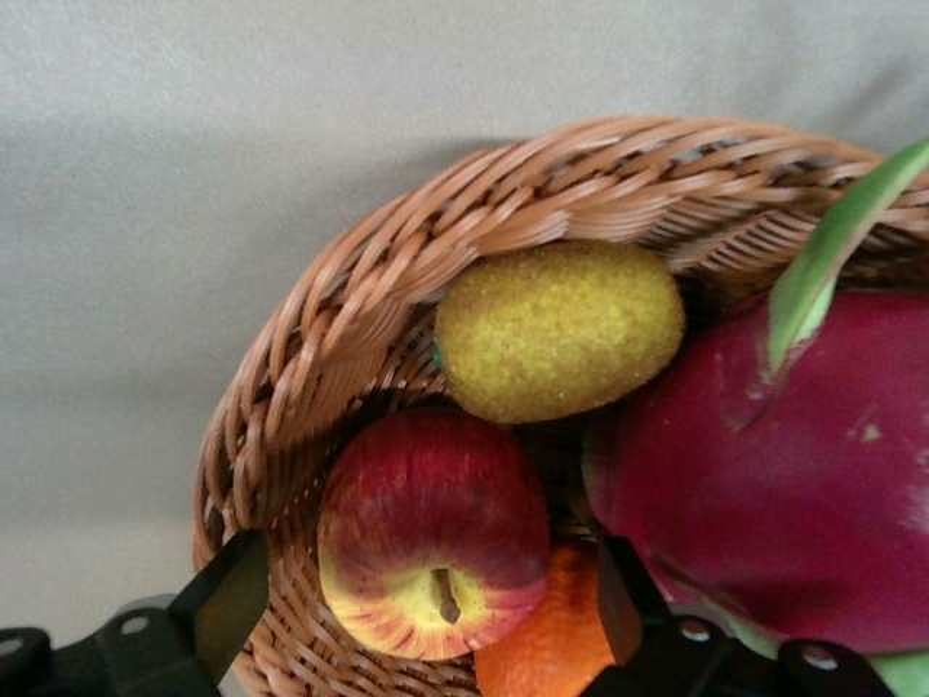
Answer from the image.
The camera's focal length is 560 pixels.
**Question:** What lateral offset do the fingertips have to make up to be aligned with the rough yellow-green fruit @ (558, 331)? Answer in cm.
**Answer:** Estimate: 3.1 cm right.

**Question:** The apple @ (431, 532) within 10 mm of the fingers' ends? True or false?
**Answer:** false

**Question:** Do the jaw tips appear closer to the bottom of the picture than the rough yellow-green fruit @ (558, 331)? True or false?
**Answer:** True.

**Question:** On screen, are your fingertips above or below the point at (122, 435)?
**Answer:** In the photo, the fingertips are below the point at (122, 435).

